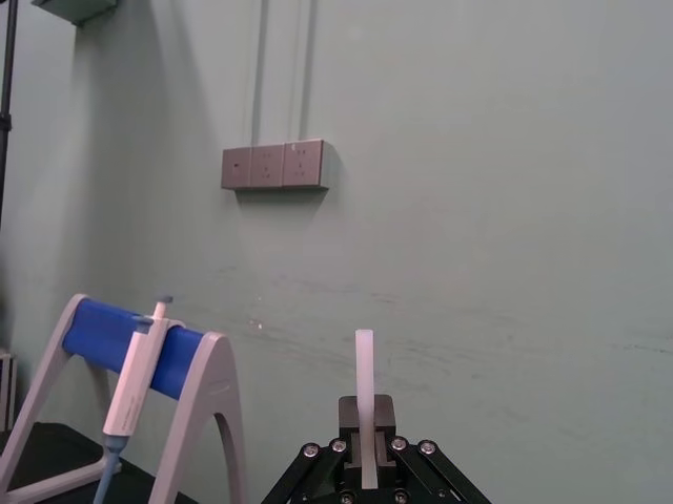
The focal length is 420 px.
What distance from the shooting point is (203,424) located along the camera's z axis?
1.333 ft

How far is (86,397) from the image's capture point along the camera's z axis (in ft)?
4.201

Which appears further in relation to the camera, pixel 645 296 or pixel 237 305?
pixel 237 305

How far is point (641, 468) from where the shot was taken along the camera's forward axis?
0.530m

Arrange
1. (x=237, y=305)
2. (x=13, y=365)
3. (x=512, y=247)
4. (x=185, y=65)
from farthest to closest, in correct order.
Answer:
(x=13, y=365) > (x=185, y=65) > (x=237, y=305) > (x=512, y=247)

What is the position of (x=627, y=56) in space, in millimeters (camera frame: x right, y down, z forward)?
(387, -274, 554)

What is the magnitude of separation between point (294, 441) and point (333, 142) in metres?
0.592

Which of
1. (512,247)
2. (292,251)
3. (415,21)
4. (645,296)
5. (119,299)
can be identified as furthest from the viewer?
(119,299)

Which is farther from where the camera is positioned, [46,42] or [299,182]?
[46,42]

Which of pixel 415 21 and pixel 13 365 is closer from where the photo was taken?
pixel 415 21

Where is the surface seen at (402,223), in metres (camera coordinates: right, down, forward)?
(0.106, -0.062, 0.715)

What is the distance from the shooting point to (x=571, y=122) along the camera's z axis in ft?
1.923

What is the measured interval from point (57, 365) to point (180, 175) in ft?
1.960

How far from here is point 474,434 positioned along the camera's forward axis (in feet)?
2.099

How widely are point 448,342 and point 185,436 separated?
0.425 meters

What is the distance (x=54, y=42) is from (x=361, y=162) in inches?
51.98

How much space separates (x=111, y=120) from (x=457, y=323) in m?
1.134

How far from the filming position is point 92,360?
0.511m

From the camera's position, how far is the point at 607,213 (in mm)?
560

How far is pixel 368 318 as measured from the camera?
0.743 metres

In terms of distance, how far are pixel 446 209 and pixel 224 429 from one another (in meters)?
0.462

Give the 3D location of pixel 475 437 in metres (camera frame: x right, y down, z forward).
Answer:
(0.210, 0.278, 0.640)

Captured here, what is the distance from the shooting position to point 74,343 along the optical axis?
0.534 metres
